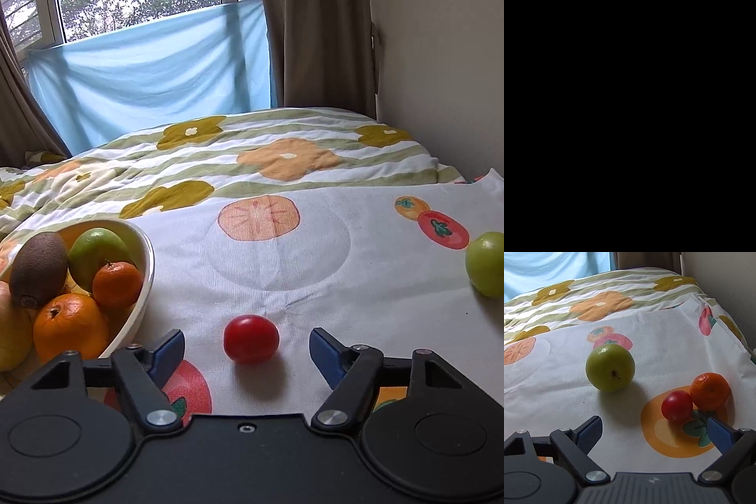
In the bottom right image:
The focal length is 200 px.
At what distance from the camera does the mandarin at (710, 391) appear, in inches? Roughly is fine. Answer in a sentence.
The mandarin at (710, 391) lies at roughly 7 inches from the camera.
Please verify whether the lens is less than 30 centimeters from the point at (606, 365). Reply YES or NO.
YES
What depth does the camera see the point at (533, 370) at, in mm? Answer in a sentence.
The estimated depth of the point at (533, 370) from the camera is 280 millimeters.
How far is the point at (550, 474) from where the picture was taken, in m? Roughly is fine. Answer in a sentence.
Looking through the camera, the point at (550, 474) is about 0.06 meters away.
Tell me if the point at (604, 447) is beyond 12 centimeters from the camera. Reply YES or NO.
YES
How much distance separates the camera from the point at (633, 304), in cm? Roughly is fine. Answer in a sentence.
The range from the camera to the point at (633, 304) is 80 centimeters.
